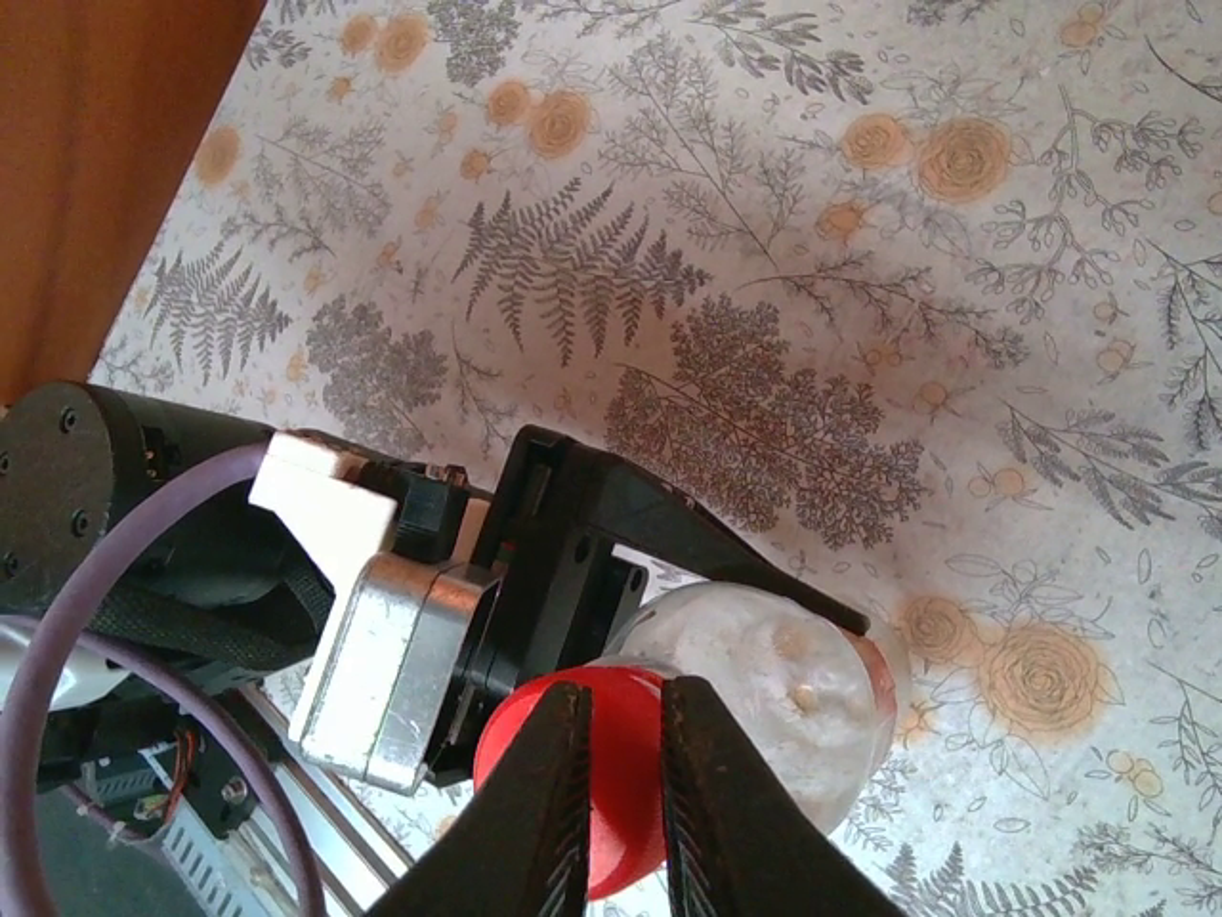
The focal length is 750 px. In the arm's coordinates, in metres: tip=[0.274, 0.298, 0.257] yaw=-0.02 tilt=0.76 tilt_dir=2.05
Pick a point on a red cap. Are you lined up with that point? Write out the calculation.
Red cap: at (625, 768)
Going straight down, the gripper lands at: (660, 703)
Gap right in the picture ≈ -0.005 m
Gap up in the picture ≈ -0.008 m
Picture right, in the arm's axes = (cos(yaw), sin(yaw)) = (cos(-0.02), sin(-0.02)) = (1.000, -0.020)
Picture up, in the arm's axes = (-sin(yaw), cos(yaw)) = (0.020, 1.000)
Move = gap right × picture right + gap up × picture up = -0.005 × (1.000, -0.020) + (-0.008) × (0.020, 1.000) = (-0.005, -0.008) m
New position = tip + move = (0.274, 0.298) + (-0.005, -0.008) = (0.269, 0.290) m
Distance to move = √((-0.005)² + (-0.008)²) = 0.009 m
Lined up (within 0.02 m)? 0.009 < 0.02, so yes
